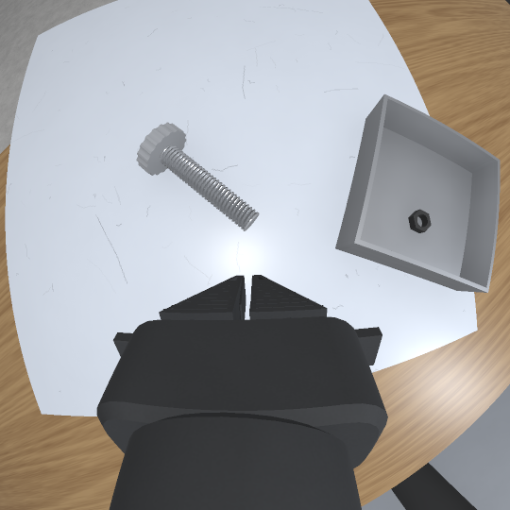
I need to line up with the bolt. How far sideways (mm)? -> Left 39 mm
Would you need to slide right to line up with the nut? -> Yes
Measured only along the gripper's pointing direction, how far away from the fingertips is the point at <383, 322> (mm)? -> 30 mm
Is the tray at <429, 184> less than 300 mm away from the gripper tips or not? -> Yes
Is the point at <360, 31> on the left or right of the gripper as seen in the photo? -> Right
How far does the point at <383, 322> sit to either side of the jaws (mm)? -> Right 100 mm
